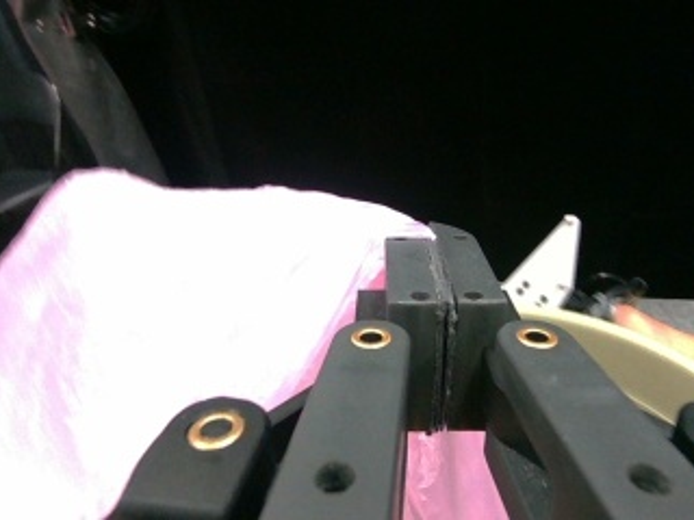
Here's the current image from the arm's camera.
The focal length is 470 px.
Taking depth into account, what's the distance between point <239, 55> and point <586, 222>?
[A] 49.4 cm
[B] 95.3 cm
Answer:
B
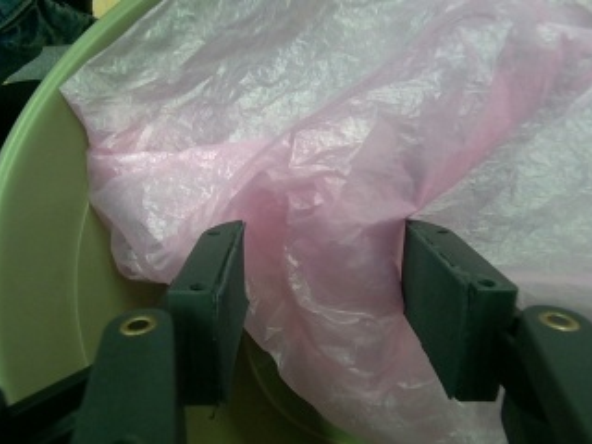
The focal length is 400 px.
Taking depth into account, what's the distance between point <250, 137> and point <78, 232>?
[A] 6.1 cm
[B] 3.2 cm
Answer:
A
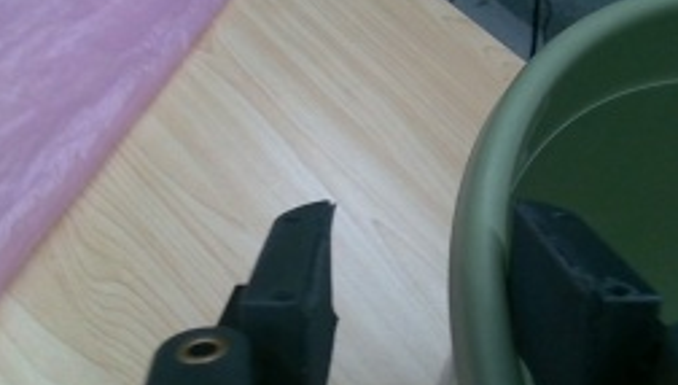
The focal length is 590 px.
Taking depth into account, what's the distance between point <593, 138> and point <472, 372>?
[A] 6.4 cm
[B] 11.7 cm
Answer:
B
